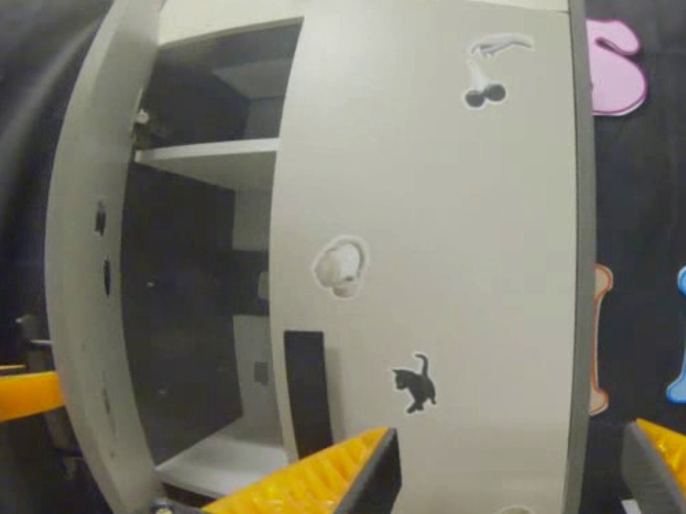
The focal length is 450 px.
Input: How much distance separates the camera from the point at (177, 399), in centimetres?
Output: 60.1
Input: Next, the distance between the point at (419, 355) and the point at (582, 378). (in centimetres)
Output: 15.0
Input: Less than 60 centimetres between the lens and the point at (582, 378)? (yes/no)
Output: Yes.
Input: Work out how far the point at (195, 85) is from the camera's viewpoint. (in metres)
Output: 0.607
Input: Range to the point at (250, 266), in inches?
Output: 29.7
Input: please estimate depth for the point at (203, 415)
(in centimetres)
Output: 65.6
